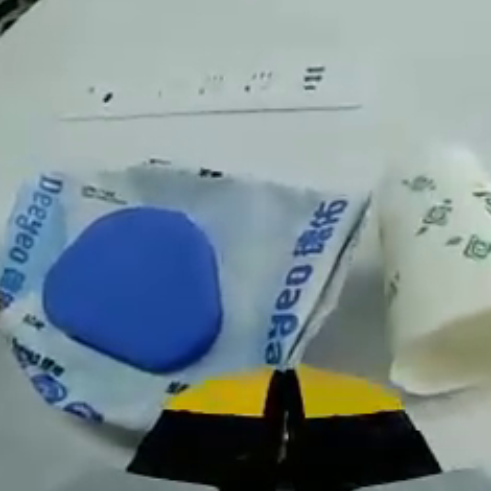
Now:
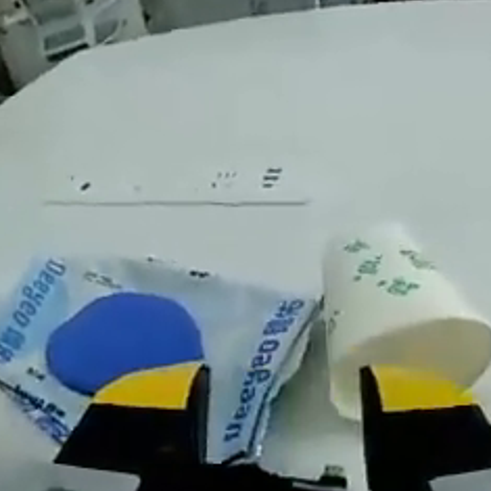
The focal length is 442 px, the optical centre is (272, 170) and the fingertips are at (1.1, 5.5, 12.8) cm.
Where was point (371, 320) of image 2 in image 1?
[443, 294]
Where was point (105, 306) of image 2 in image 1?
[107, 227]
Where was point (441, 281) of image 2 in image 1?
out of view
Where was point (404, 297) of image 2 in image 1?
[482, 263]
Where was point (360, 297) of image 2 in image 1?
[428, 259]
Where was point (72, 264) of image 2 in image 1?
[68, 178]
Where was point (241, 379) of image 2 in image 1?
[264, 327]
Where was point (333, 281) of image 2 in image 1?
[392, 231]
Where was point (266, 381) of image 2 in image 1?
[294, 331]
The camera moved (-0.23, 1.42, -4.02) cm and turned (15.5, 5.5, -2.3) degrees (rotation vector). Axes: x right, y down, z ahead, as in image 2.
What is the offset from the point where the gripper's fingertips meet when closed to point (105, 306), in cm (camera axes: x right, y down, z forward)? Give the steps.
In image 1: (107, 227)
Lens distortion: too large to triangulate
Estimated depth ≈ 27.2 cm
Right of the camera ≈ -11.3 cm
Down from the camera ≈ 9.1 cm
Offset = (right, down, depth) - fingertips = (-11.3, 9.1, 27.2) - (1.1, 5.5, 12.8) = (-12.4, 3.6, 14.4) cm
Is that point where the fingertips would close? no
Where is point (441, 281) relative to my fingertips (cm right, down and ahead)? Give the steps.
In image 1: out of view, so can't triangulate
Estimated depth ≈ 17.7 cm
Right of the camera ≈ 7.3 cm
Down from the camera ≈ 4.8 cm
Offset = (right, down, depth) - fingertips = (7.3, 4.8, 17.7) - (1.1, 5.5, 12.8) = (6.2, -0.7, 4.9) cm
Is that point where the fingertips would close? no
